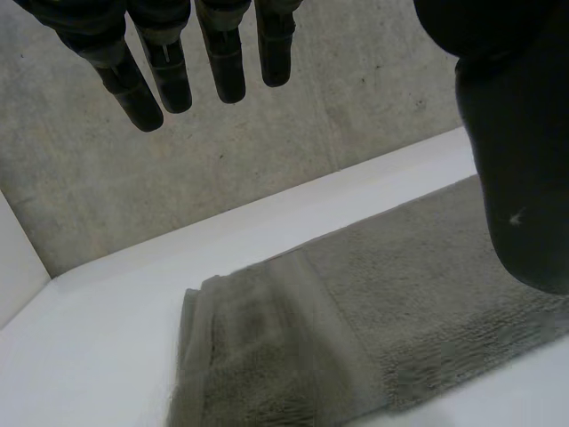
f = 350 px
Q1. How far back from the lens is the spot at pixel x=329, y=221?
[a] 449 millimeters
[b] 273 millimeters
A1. a

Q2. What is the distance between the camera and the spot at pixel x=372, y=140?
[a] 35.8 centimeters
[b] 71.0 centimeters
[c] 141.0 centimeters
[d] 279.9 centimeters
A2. b

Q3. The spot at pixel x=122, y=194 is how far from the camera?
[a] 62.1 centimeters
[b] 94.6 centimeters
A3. a

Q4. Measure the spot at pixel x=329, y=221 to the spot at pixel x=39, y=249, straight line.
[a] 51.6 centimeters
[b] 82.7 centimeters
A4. a

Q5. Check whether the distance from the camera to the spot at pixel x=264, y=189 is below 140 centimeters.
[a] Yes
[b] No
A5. a

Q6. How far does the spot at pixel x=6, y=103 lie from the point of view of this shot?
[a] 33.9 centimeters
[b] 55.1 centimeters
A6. b

